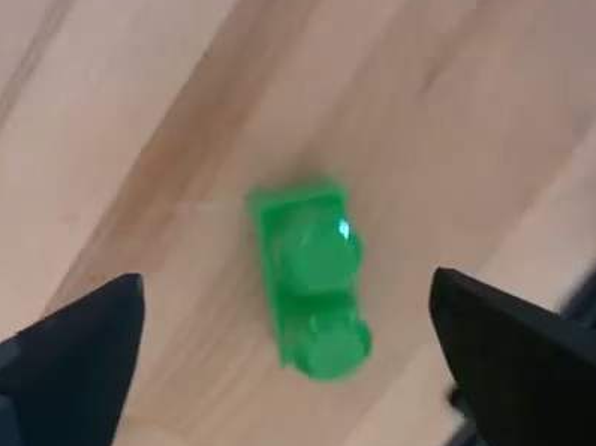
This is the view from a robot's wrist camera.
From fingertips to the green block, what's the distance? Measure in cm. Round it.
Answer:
5
